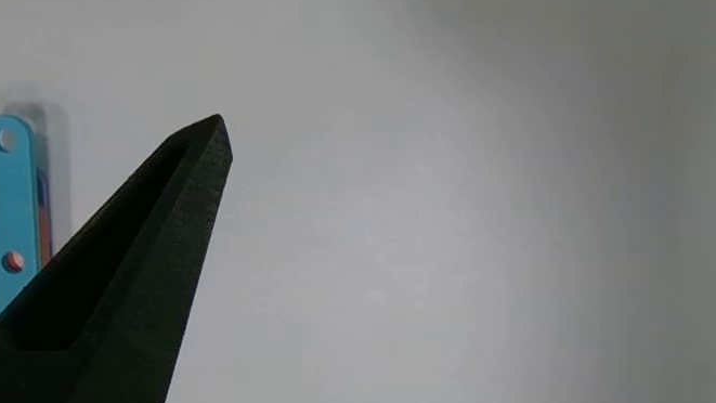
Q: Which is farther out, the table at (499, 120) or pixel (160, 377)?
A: table at (499, 120)
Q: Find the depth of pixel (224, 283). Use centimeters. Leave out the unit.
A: 30.1
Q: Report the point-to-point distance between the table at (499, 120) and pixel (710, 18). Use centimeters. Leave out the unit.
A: 8.6
